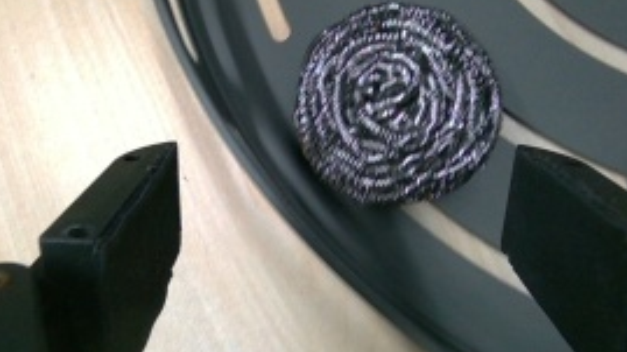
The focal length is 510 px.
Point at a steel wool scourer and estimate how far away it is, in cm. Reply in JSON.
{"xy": [399, 103], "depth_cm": 13.6}
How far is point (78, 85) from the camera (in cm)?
19.2
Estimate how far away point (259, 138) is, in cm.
17.7
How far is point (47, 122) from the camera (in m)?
0.191
